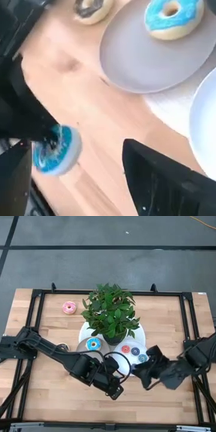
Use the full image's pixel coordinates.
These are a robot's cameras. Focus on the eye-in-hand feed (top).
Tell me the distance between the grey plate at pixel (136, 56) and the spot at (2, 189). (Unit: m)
About 0.394 m.
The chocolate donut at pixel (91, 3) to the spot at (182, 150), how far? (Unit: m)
Roughly 0.323 m.
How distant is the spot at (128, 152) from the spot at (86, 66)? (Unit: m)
I get 0.400 m.
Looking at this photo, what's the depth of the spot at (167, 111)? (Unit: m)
Roughly 0.379 m.
